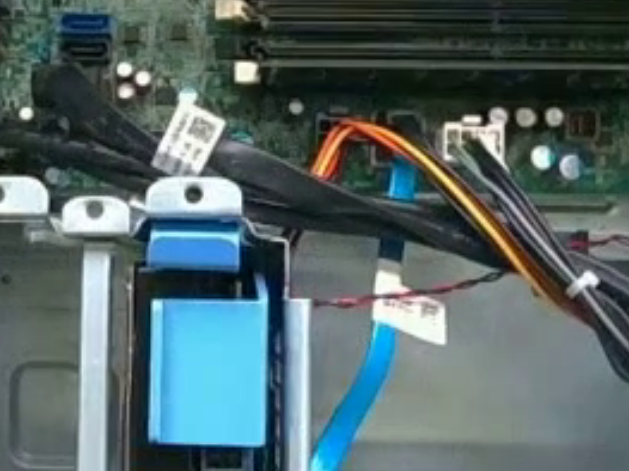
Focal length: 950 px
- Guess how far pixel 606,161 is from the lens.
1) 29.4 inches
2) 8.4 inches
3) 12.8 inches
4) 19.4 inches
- 3
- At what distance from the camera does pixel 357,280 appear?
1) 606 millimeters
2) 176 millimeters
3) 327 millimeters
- 3
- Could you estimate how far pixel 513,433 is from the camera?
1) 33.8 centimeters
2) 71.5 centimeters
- 1
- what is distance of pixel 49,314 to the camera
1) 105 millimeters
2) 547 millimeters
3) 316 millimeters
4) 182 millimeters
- 3
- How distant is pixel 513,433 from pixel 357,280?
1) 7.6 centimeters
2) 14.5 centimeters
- 1
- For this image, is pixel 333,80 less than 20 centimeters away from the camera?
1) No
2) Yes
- 1
